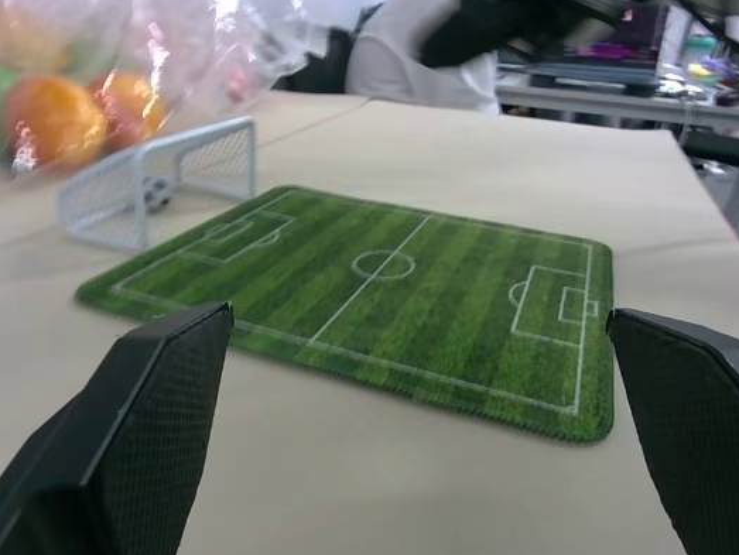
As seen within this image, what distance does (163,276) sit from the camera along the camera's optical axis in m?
0.272

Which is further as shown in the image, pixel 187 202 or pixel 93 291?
pixel 187 202

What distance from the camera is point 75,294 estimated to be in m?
0.255

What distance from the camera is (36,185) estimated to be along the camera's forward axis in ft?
1.333

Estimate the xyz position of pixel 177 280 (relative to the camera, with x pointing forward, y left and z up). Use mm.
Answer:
(269, 92, -1)

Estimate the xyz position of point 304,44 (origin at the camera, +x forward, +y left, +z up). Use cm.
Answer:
(62.5, 7.2, 26.0)

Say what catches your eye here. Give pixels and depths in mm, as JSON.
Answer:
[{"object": "tiny soccer ball", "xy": [158, 195], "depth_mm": 348}]

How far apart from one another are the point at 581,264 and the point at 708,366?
249 mm

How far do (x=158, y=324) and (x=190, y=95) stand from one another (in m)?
0.470

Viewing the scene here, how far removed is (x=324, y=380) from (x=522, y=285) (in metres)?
0.125

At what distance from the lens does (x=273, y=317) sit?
0.244 meters

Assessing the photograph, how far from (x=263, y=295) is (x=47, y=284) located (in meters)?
0.106

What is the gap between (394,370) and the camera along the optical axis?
20.9cm

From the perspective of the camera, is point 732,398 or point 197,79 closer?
point 732,398

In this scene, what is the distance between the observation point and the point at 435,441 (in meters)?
0.178

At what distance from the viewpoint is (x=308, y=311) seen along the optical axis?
250 millimetres

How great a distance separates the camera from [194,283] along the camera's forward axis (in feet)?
0.879

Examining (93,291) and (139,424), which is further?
(93,291)
